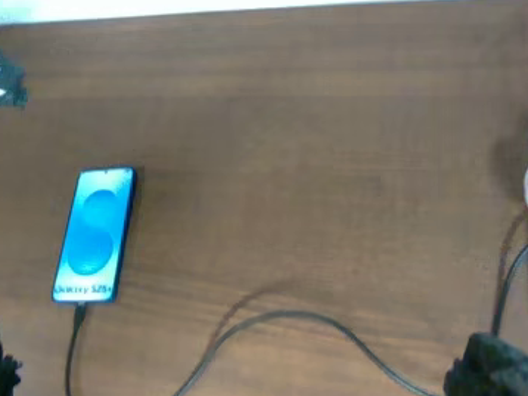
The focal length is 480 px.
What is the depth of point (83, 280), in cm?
51.3
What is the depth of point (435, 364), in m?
0.399
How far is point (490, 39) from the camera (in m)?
0.519
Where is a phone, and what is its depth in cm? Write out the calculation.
Location: (99, 216)
Endpoints: (82, 302), (106, 168)
Apparent size = sqrt((106 - 82)^2 + (302 - 168)^2) = 136 px
True size: about 15.4 cm
Distance = focal length * true size / apparent size = 480 * 15.4 / 136 = 54.4 cm
